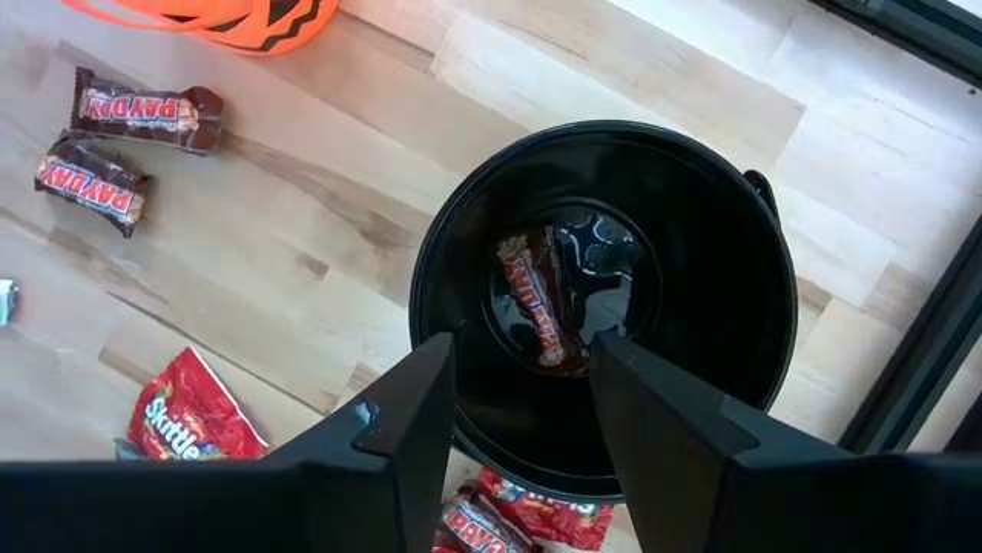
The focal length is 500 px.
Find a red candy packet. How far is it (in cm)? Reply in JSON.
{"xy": [189, 423], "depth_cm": 31.2}
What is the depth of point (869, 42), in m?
0.284
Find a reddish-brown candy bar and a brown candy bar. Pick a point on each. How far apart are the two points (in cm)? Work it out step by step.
Reddish-brown candy bar: at (527, 252), depth ≈ 28.1 cm
Brown candy bar: at (169, 117), depth ≈ 29.1 cm
Gap across the image ≈ 22.4 cm
Depth gap = 29.1 - 28.1 = 1.0 cm
Distance = sqrt(gap across the image^2 + depth gap^2) = sqrt(22.4^2 + 1.0^2) = 22.4 cm
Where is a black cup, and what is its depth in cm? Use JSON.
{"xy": [622, 169], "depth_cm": 22.7}
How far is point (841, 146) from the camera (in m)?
0.288
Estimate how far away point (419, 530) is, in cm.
7.2
